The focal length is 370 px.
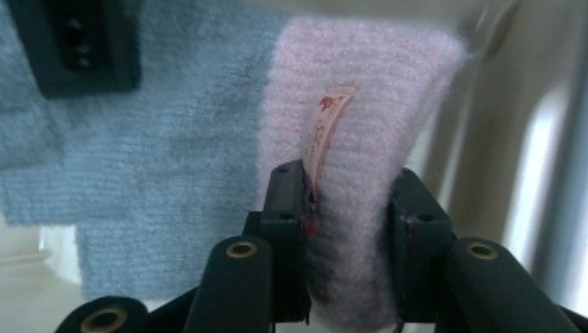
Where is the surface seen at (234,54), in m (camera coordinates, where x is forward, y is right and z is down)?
(0.113, -0.018, -0.034)

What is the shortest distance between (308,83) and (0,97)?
0.083m

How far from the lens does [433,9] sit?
166 mm

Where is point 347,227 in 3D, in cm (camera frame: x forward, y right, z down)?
(8.8, 1.3, 1.5)

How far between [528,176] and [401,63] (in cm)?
8.7

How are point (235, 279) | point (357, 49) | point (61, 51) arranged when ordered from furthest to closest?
point (357, 49)
point (61, 51)
point (235, 279)

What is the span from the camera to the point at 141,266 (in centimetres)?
11.8

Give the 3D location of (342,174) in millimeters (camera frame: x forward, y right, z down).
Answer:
(92, 12, 2)

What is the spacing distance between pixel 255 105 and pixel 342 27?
3.6cm

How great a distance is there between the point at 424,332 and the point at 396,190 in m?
0.093

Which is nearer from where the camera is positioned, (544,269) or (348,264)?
(348,264)

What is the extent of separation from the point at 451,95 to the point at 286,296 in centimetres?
12.3

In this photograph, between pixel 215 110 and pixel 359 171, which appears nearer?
pixel 359 171

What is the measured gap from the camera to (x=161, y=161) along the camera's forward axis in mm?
113

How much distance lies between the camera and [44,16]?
3.15 inches

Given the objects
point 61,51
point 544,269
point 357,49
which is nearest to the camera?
point 61,51

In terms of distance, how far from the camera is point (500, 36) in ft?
0.507

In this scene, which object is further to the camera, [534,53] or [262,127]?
[534,53]

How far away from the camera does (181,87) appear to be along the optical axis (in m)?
0.110

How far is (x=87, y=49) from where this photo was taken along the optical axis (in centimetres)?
8.4

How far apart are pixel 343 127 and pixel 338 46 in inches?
1.19

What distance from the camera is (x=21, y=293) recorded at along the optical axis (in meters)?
0.199

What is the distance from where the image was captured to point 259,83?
0.389ft
